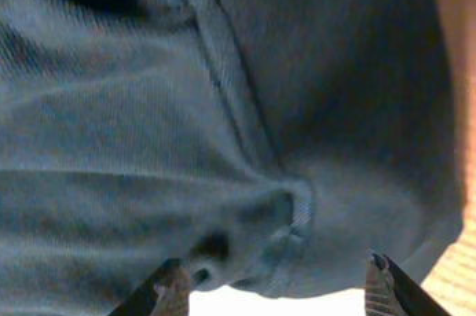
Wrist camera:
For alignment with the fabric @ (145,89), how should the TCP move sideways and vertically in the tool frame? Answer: left 5.0 cm, up 1.3 cm
